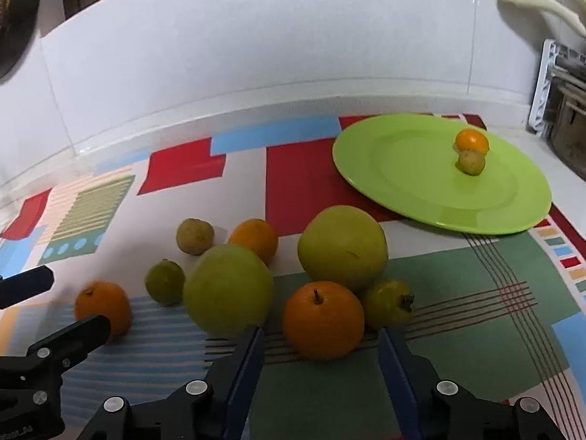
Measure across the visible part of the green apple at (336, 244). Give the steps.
Actual size: about 4.9 cm
Opposite edges: (301, 235), (387, 258)
Size in the image = sqrt((387 - 301)^2 + (258 - 235)^2) = 89 px
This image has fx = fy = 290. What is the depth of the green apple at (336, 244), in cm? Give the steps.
Distance = focal length * actual size / size in the image = 290 * 4.9 / 89 = 16.0 cm
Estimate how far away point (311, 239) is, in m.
0.157
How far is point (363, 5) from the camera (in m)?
0.252
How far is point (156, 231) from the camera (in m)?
0.229
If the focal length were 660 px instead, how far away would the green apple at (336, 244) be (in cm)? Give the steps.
Distance = focal length * actual size / size in the image = 660 * 4.9 / 89 = 36.3 cm
